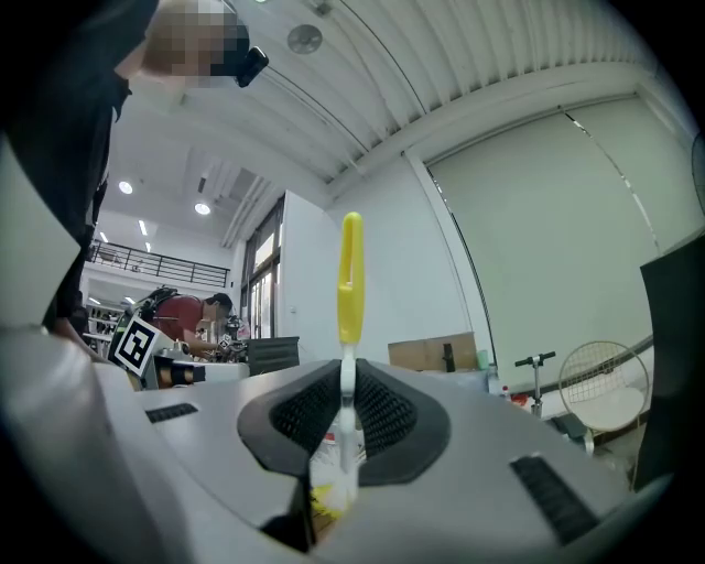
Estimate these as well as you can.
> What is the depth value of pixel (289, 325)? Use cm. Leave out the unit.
214.4
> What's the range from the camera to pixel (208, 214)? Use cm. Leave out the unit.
423.0
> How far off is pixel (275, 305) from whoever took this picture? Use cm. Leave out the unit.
289.9
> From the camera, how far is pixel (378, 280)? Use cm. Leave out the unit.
141.2
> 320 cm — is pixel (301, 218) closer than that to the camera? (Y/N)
Y.
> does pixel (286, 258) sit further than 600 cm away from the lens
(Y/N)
N.
